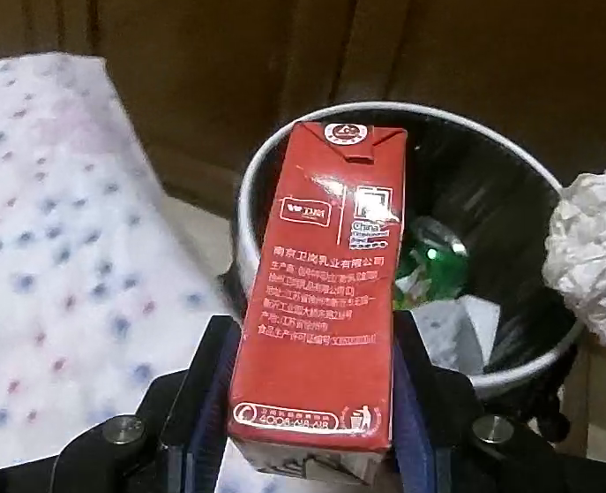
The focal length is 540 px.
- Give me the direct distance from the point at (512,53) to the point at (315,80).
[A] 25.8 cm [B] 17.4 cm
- [A] 25.8 cm
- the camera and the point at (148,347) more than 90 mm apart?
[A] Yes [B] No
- [A] Yes
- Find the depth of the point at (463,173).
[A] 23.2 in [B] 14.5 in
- [B] 14.5 in
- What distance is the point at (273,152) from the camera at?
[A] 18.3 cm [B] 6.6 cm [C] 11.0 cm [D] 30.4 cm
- [D] 30.4 cm
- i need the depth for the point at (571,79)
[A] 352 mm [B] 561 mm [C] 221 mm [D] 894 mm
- [B] 561 mm
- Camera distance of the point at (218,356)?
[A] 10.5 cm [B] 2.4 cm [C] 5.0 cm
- [A] 10.5 cm
